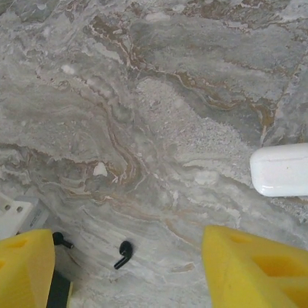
Prompt: Left/right offset of the white rounded box at pixel (x=291, y=170) with respect to the end effector?
Response: 14 centimeters to the right

Prompt: Which way and how far, horizontally and vertically, to line the fingers up with the earbud at pixel (x=123, y=253)?
Response: 0 centimeters to the left, then 17 centimeters down

Prompt: How far does the hand need to go straight ahead to be even with the earbud at pixel (x=123, y=253)?
Response: Around 15 centimeters

Prompt: How far to go forward till I'm level with the white rounded box at pixel (x=291, y=170)?
Response: Around 13 centimeters

